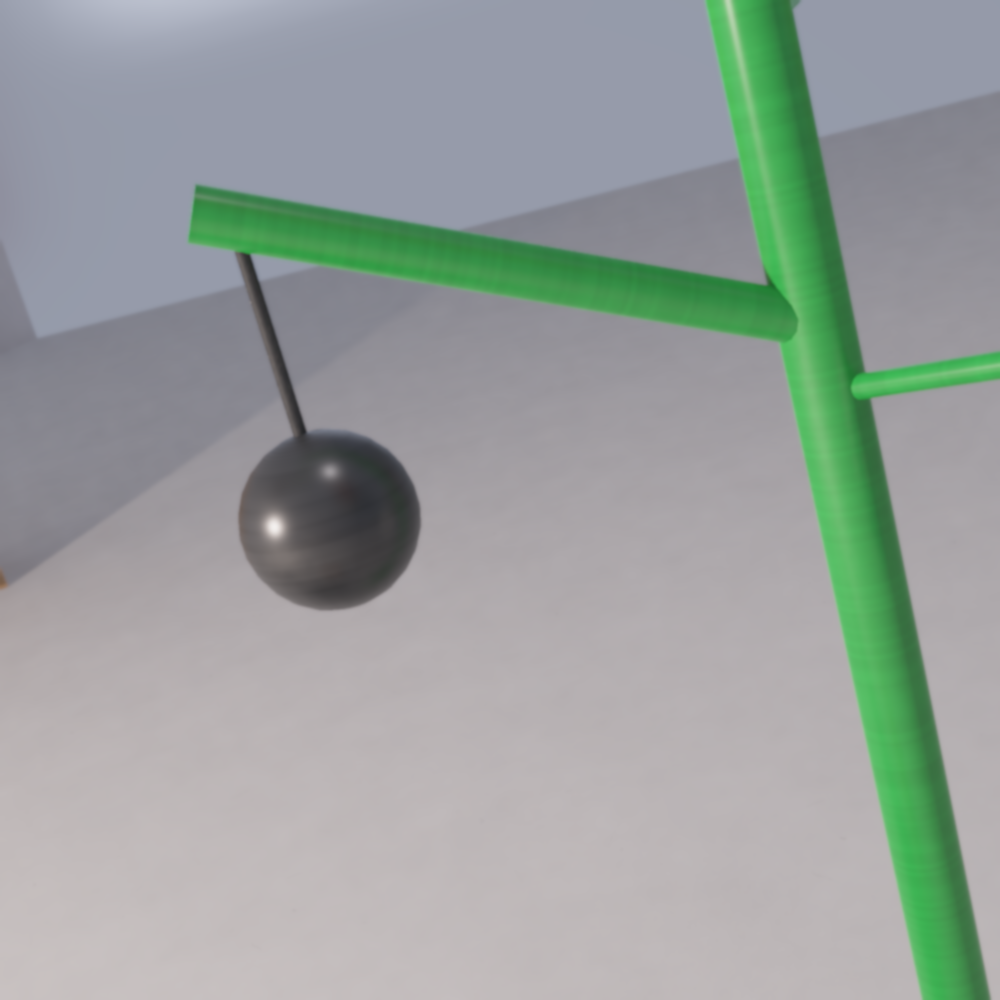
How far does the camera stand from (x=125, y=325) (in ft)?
14.910

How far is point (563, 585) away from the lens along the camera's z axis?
3.893ft

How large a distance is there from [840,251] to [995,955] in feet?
1.299

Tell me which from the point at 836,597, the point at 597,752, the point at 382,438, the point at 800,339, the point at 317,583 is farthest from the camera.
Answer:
the point at 382,438

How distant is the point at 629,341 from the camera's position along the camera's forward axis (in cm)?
209.6

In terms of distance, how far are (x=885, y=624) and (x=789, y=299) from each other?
0.088 metres

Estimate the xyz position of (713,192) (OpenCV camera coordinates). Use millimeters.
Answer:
(553, -797, 3654)

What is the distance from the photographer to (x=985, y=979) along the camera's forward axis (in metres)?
0.395

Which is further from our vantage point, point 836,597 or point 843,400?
point 836,597

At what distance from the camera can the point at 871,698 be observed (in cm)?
36.8

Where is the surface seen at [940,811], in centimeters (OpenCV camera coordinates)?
(11.7, 8.3, 37.6)

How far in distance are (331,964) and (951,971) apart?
1.398 feet

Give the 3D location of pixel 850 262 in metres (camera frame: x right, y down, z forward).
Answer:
(0.552, -0.374, 2.222)

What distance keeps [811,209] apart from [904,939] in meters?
0.419

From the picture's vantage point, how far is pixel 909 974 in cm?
61.3

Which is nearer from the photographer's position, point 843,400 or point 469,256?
point 469,256

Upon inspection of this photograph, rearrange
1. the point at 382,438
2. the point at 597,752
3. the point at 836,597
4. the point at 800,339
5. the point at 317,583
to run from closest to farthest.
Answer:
1. the point at 317,583
2. the point at 800,339
3. the point at 836,597
4. the point at 597,752
5. the point at 382,438

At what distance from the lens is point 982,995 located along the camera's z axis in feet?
1.290

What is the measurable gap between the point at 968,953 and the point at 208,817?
25.66 inches

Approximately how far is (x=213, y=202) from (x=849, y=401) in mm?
157

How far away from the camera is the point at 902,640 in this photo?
0.362 m

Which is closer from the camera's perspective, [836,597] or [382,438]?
[836,597]

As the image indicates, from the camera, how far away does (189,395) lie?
275.5 cm
